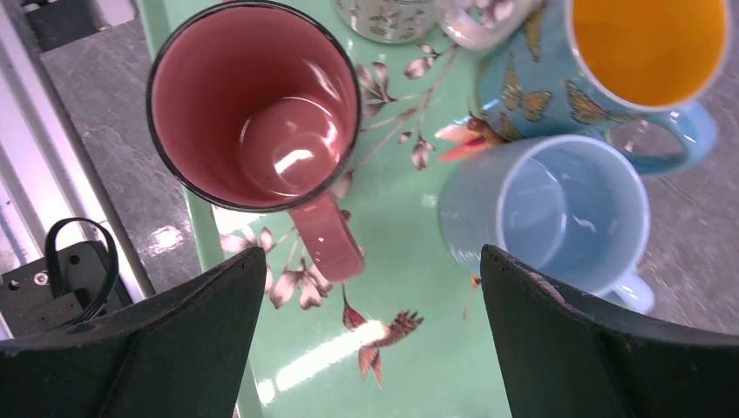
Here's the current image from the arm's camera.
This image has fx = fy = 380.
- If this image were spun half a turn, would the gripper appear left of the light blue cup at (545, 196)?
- No.
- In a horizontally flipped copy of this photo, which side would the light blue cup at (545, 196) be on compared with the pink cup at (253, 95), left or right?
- Left.
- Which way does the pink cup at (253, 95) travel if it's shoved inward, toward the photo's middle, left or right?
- Right.
